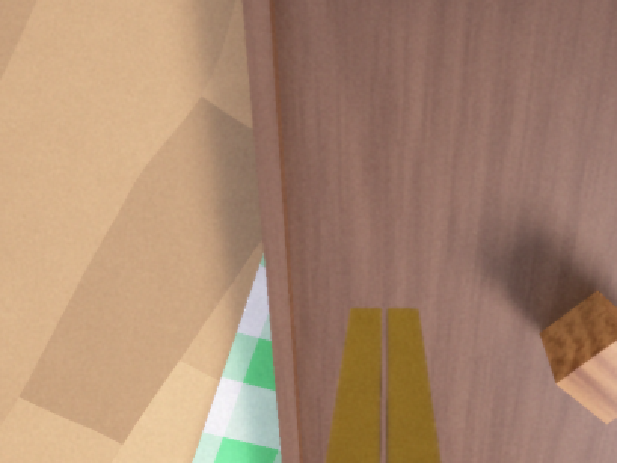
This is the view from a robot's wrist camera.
* **the point at x=554, y=401 or the block @ x=602, y=358 farther away:** point at x=554, y=401
* **estimated depth of the point at x=331, y=77 (centimeters):** 21
* **depth order the tray @ x=563, y=195 vs the point at x=49, y=318 - farther:** point at x=49, y=318
